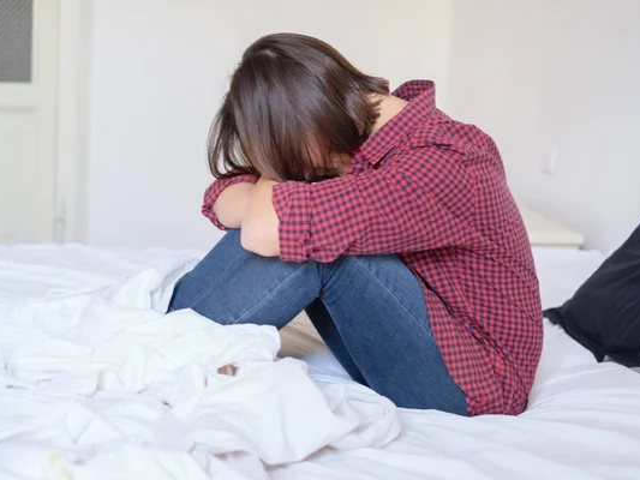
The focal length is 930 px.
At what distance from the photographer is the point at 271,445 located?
46.2 inches

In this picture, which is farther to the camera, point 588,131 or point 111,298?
point 588,131

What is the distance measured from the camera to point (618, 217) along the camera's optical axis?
7.93 ft

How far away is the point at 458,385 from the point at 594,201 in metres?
1.30

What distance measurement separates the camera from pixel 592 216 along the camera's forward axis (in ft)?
8.42

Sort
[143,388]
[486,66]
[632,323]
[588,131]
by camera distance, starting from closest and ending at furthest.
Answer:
[143,388]
[632,323]
[588,131]
[486,66]

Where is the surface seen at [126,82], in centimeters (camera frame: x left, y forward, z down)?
(74, 354, -60)

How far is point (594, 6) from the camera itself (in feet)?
8.46

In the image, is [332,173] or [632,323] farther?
[632,323]

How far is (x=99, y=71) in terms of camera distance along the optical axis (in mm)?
3516

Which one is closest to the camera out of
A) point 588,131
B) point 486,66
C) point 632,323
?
point 632,323

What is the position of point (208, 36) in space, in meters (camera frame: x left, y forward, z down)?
(0.43, 3.61, -0.79)

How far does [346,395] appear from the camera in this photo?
134cm

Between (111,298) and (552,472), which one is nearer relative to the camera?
(552,472)

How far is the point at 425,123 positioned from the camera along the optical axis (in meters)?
1.40

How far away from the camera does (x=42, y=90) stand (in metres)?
3.63

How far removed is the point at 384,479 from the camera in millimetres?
1169

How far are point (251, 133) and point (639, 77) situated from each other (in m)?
1.34

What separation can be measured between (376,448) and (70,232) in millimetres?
2667

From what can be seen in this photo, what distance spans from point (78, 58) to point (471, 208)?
255 centimetres

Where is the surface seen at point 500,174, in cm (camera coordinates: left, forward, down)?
(-28, 147, -10)

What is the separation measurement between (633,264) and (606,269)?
7 centimetres

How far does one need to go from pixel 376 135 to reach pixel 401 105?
0.26 ft
